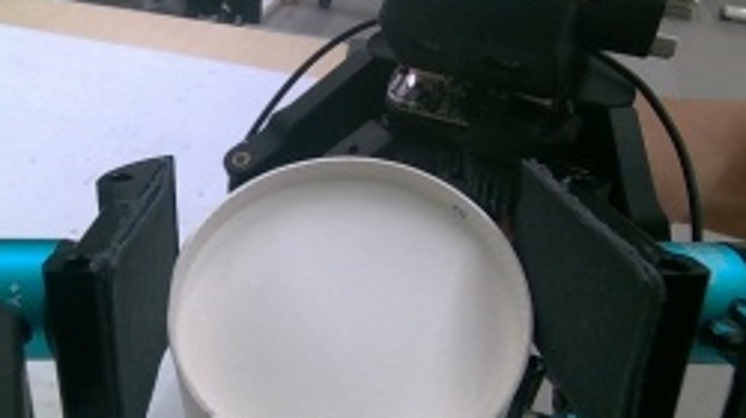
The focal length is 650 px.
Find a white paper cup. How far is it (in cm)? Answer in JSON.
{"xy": [350, 312], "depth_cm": 8.3}
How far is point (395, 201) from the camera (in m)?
0.093
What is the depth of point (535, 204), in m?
0.097
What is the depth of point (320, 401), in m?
0.077
